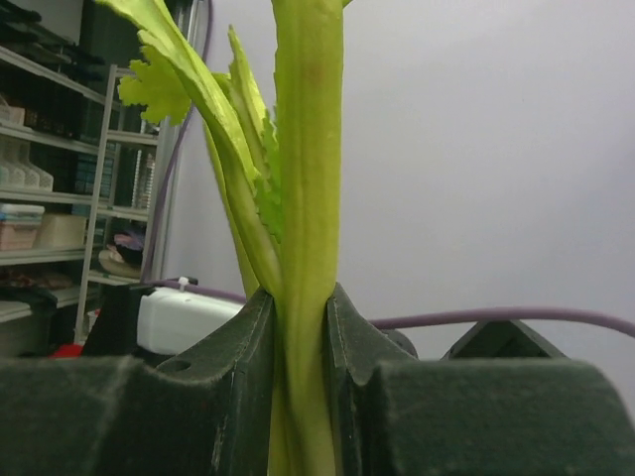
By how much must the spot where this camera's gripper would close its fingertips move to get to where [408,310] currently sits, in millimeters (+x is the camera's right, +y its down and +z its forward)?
(142, 90, 452)

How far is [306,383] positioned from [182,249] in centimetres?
58.4

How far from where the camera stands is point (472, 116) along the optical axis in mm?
573

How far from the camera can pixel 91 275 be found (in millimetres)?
2072

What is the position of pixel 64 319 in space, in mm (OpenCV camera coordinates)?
(-1451, 453, 2191)

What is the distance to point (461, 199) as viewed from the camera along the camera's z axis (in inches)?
22.87

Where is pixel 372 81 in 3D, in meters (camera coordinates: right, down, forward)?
(0.080, -0.243, 0.595)

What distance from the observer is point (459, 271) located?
0.585 metres

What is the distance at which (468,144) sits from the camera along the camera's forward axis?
576 mm

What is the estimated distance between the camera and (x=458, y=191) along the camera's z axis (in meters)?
0.581

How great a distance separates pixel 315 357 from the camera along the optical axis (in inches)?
4.62

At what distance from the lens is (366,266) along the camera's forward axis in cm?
61.0

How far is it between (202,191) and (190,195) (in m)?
0.024

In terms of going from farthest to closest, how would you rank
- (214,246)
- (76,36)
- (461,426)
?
(76,36)
(214,246)
(461,426)

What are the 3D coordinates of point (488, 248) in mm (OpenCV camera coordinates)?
(250, 12, 576)

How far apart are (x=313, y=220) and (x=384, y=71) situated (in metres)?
0.551

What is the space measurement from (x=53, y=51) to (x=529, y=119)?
2416 mm

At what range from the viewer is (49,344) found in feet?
7.281

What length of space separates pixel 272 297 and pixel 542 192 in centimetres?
55.7

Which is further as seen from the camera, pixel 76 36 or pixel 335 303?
pixel 76 36

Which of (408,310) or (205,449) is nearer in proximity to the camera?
(205,449)

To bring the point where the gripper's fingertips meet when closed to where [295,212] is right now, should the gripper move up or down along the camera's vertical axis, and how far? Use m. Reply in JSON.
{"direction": "up", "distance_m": 0.028}

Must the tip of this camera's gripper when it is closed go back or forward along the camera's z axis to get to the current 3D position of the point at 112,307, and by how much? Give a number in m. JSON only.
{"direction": "forward", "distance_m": 0.196}

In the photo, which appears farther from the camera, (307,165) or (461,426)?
(307,165)

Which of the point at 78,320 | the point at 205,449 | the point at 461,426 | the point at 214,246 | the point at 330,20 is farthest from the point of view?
the point at 78,320

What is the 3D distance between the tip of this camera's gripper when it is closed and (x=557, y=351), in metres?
0.207

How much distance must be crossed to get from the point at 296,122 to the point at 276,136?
10 mm
